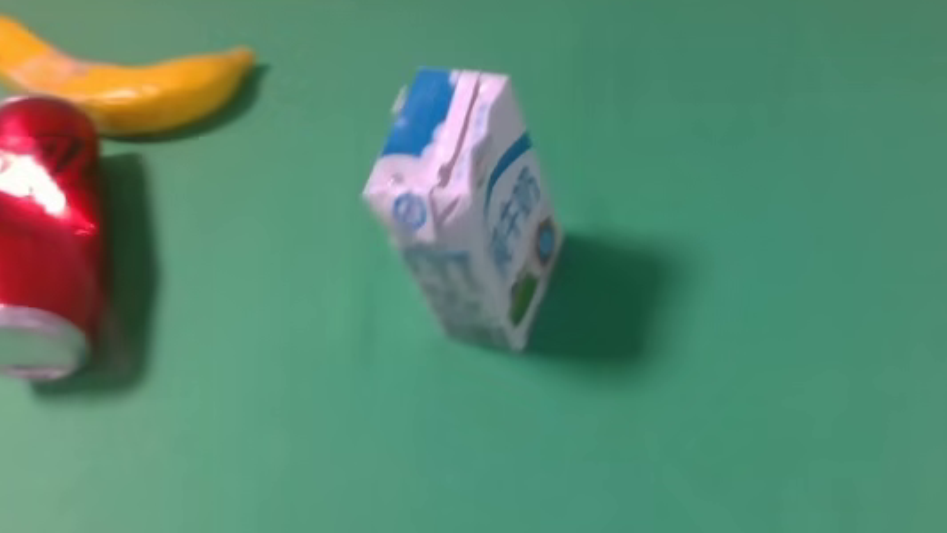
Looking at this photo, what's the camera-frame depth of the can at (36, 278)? Around 49.3 centimetres
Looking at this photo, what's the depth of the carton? Around 40.5 centimetres
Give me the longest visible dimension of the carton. Around 12.7 centimetres
